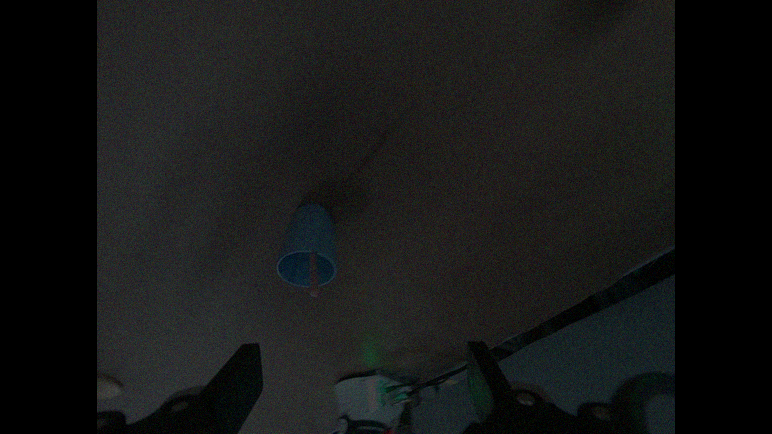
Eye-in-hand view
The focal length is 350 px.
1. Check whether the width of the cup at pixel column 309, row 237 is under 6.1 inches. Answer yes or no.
yes
